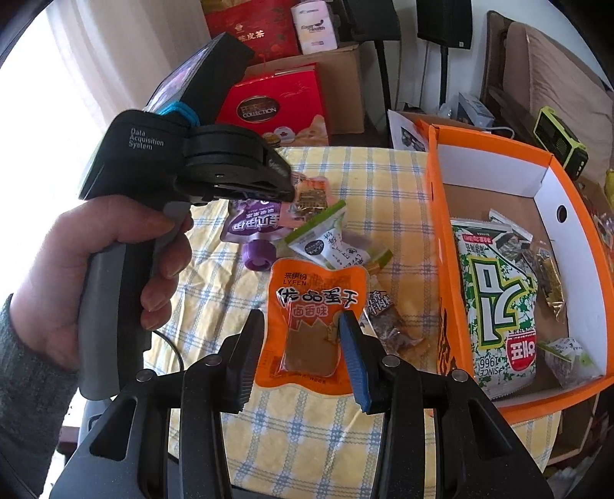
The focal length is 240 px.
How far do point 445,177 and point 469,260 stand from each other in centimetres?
12.5

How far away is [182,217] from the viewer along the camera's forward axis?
11.4 centimetres

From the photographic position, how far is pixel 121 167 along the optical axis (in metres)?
0.062

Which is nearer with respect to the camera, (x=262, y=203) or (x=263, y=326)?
(x=263, y=326)

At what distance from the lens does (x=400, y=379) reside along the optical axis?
66mm

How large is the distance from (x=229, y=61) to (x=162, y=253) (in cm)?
11.1

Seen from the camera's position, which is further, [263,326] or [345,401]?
[345,401]

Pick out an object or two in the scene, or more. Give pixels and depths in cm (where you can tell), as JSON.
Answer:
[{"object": "green seaweed pack", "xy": [495, 292], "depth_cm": 12.9}, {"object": "orange box", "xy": [438, 246]}, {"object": "dark wrapped snack", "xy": [388, 323], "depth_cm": 15.2}, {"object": "orange snack packet", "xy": [315, 326], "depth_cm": 12.3}, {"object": "green-white packet", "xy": [326, 238], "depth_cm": 19.8}]

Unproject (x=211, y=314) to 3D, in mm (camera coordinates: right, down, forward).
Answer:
(-84, 56, 207)

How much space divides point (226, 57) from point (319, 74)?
51.1 cm

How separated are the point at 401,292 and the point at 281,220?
0.417 ft

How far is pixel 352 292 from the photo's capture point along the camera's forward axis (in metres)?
0.134

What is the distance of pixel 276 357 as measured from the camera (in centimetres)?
12.0

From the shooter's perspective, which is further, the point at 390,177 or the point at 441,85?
the point at 441,85

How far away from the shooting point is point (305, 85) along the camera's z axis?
0.436 meters

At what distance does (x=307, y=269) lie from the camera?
141 millimetres

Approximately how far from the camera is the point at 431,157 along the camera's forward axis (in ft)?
0.533

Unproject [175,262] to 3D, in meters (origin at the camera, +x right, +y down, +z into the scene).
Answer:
(-0.064, 0.004, 0.109)
